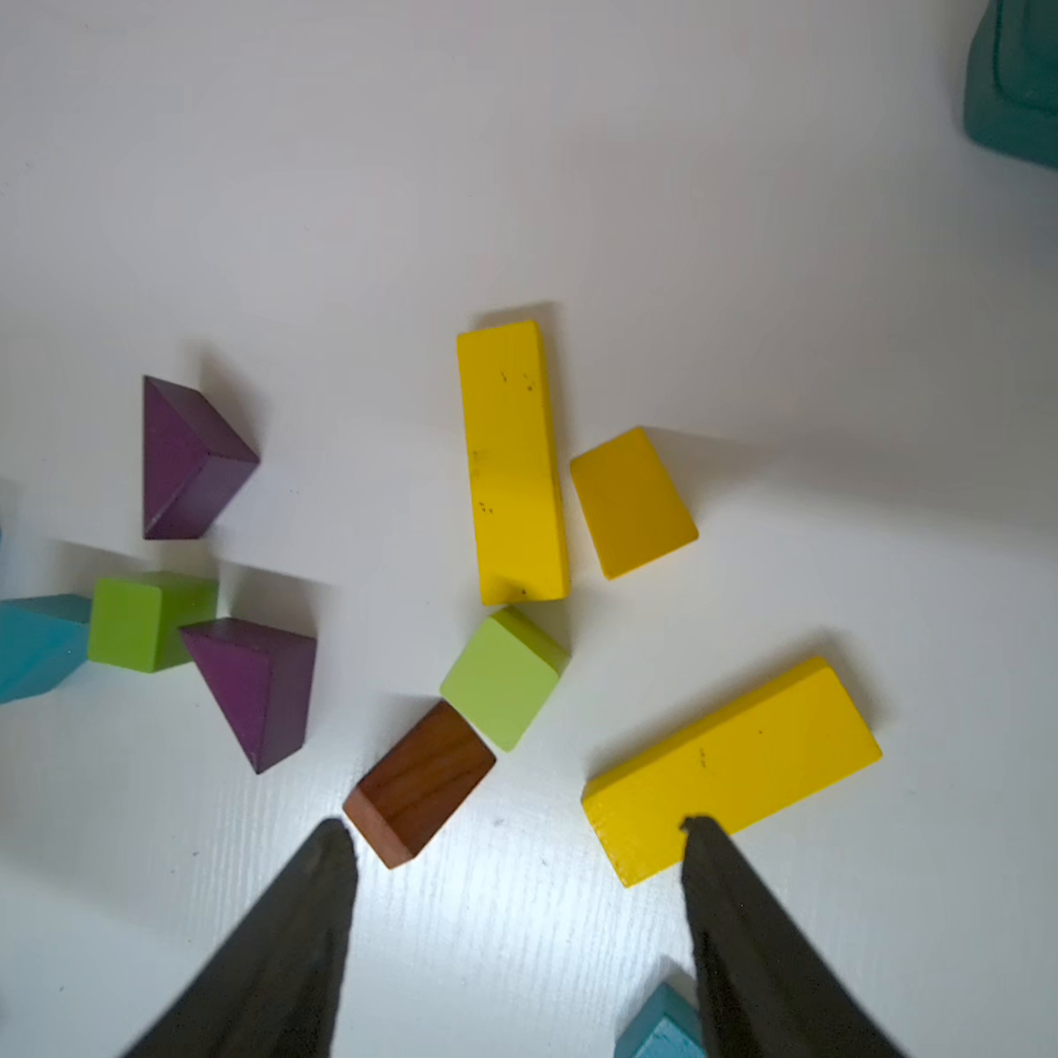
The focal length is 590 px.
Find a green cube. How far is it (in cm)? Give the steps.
Location: (503, 677)
Endpoints: (465, 649), (543, 703)
Size in pixels = √((543 - 465)² + (703 - 649)²) = 95 px
True size ≈ 3.0 cm
Distance from the camera = focal length · true size / size in pixels = 590 · 3.0 / 95 = 18.6 cm
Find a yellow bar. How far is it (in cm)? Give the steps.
Location: (786, 740)
Endpoints: (599, 838), (854, 705)
Size in pixels = √((854 - 599)² + (838 - 705)²) = 288 px
True size ≈ 9.0 cm
Distance from the camera = focal length · true size / size in pixels = 590 · 9.0 / 288 = 18.4 cm
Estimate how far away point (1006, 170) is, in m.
0.192
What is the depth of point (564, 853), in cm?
21.4
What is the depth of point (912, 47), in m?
0.200
